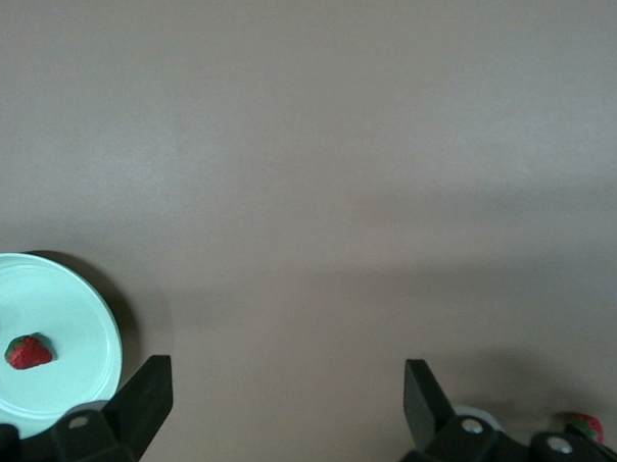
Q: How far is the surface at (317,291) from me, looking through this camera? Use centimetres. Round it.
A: 40 cm
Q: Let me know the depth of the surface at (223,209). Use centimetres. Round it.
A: 39 cm
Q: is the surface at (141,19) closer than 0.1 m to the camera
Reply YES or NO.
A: NO
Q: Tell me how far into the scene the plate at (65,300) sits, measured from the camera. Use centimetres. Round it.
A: 40 cm
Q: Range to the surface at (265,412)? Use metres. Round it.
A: 0.41 m
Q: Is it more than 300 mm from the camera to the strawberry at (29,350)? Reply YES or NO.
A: YES
